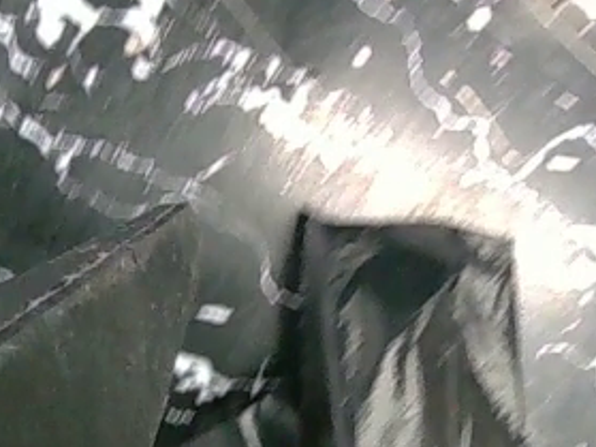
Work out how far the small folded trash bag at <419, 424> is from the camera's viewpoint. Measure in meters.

0.281m.

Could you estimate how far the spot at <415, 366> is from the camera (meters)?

0.281m.

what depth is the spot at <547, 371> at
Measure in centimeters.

31.7cm.

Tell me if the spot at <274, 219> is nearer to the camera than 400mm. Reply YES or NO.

YES.

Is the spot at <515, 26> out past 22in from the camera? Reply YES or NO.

NO.

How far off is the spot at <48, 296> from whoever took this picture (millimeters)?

106mm.

